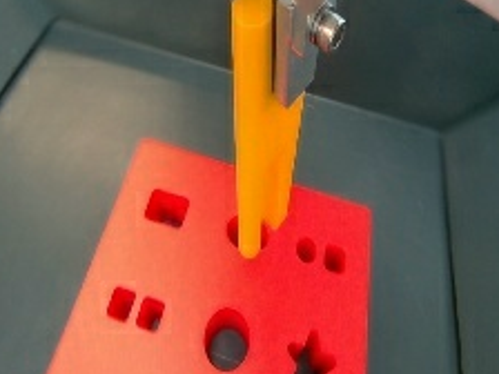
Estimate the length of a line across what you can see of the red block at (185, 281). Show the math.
True size ≈ 23.5 cm
Endpoints: (85, 281), (368, 281)
Apparent size = 368 - 85 = 283 px
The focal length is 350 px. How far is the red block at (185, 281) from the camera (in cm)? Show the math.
Depth = focal length × true size / apparent size = 350 × 23.5 / 283 = 29.1 cm
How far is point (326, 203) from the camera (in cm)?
32.8
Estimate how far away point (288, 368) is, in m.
0.262
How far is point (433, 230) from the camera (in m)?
0.379
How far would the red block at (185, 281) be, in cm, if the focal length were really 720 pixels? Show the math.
Depth = focal length × true size / apparent size = 720 × 23.5 / 283 = 59.8 cm
